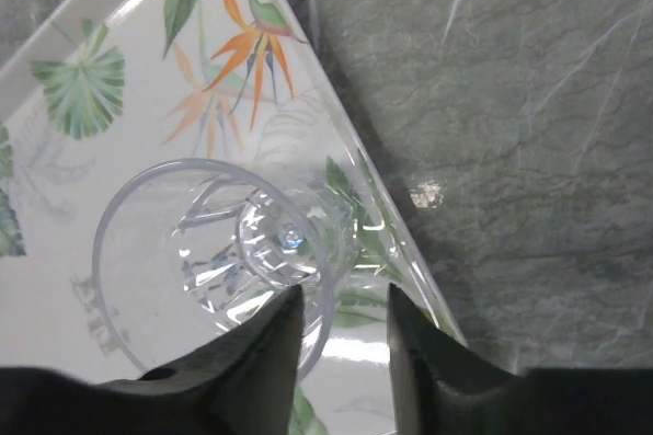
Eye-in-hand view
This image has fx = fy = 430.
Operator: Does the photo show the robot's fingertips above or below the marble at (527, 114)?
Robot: below
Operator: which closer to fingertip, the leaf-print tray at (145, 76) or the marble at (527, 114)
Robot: marble
